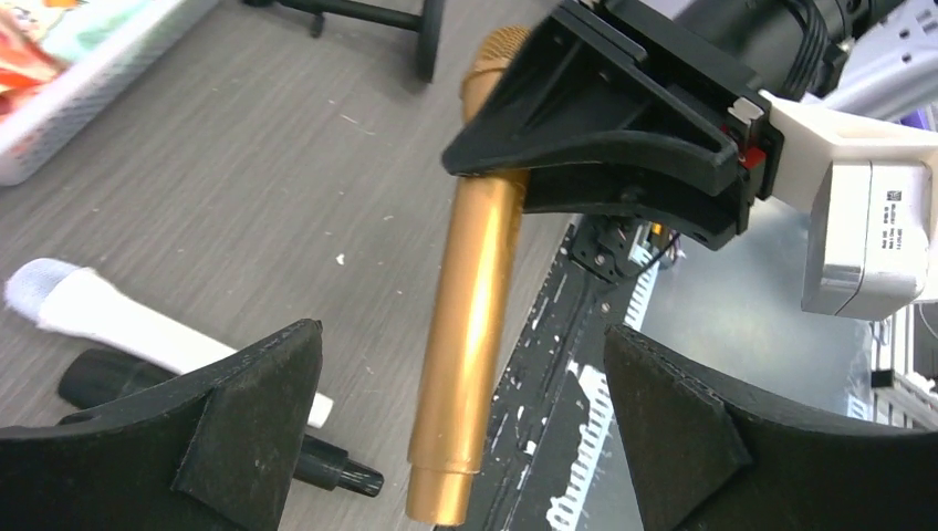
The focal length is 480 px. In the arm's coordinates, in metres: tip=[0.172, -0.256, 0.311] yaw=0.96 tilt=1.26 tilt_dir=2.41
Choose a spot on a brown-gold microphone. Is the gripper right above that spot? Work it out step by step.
Brown-gold microphone: pixel (460, 360)
Spot straight below the gripper: (343, 406)
Offset right in the picture ~ 0.017 m
Offset up in the picture ~ -0.002 m
Picture right, in the arm's axes = (cos(yaw), sin(yaw)) = (cos(0.96), sin(0.96)) = (0.574, 0.819)
Picture up, in the arm's axes = (-sin(yaw), cos(yaw)) = (-0.819, 0.574)
Move = offset right * picture right + offset up * picture up = 0.017 * (0.574, 0.819) + (-0.002) * (-0.819, 0.574) = (0.011, 0.013) m
New position = tip + move = (0.172, -0.256) + (0.011, 0.013) = (0.183, -0.243) m
Length of the move = sqrt(0.011**2 + 0.013**2) = 0.017 m
Lined up (within 0.02 m)? 0.017 < 0.02, so yes
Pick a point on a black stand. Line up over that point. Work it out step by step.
Black stand: pixel (421, 22)
Spot straight below the gripper: (343, 406)
Offset right in the picture ~ 0.029 m
Offset up in the picture ~ 0.354 m
Picture right, in the arm's axes = (cos(yaw), sin(yaw)) = (cos(0.96), sin(0.96)) = (0.574, 0.819)
Picture up, in the arm's axes = (-sin(yaw), cos(yaw)) = (-0.819, 0.574)
Move = offset right * picture right + offset up * picture up = 0.029 * (0.574, 0.819) + 0.354 * (-0.819, 0.574) = (-0.273, 0.227) m
New position = tip + move = (0.172, -0.256) + (-0.273, 0.227) = (-0.101, -0.029) m
Length of the move = sqrt((-0.273)**2 + 0.227**2) = 0.355 m
Lined up already (within 0.02 m)? 0.355 >= 0.02, so no
